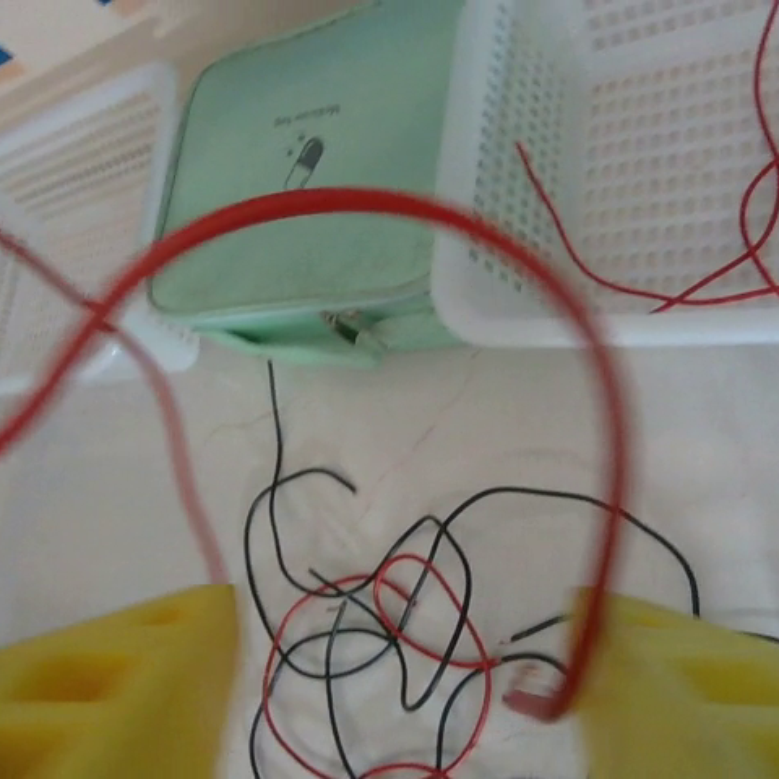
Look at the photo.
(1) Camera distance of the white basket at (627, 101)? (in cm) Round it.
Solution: 40 cm.
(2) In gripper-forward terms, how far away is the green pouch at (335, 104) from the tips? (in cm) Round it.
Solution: 38 cm.
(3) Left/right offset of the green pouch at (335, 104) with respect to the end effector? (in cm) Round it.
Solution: Left: 4 cm.
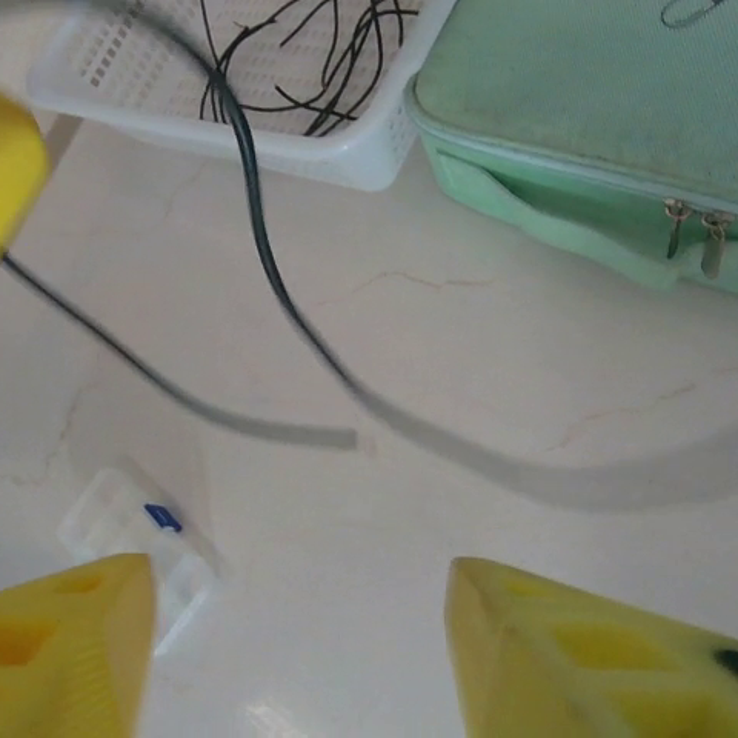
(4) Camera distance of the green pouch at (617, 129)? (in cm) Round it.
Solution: 28 cm.
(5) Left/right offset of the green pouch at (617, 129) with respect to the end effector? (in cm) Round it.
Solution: Right: 15 cm.
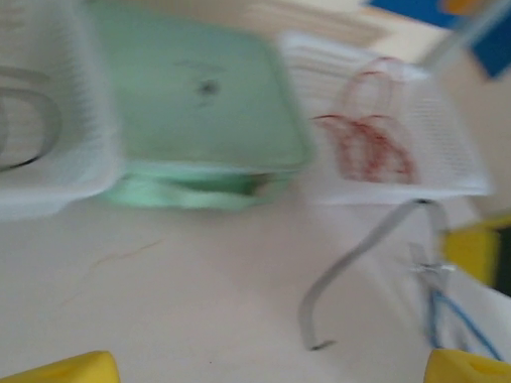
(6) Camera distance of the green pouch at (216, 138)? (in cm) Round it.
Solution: 42 cm.
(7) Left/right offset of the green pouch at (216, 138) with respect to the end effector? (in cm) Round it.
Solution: Left: 6 cm.
